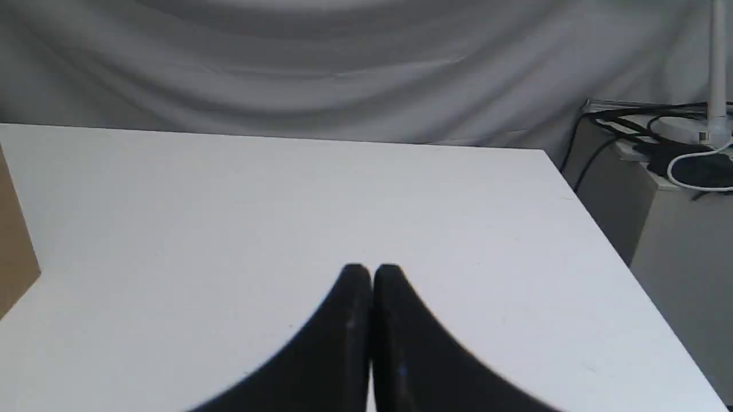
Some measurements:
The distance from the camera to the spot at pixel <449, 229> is 537 millimetres.
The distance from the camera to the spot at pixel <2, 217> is 386 millimetres.
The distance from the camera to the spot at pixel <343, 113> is 1319 millimetres.
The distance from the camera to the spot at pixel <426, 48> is 1173 millimetres.
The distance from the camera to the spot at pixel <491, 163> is 682 millimetres.
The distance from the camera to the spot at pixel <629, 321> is 435 millimetres.
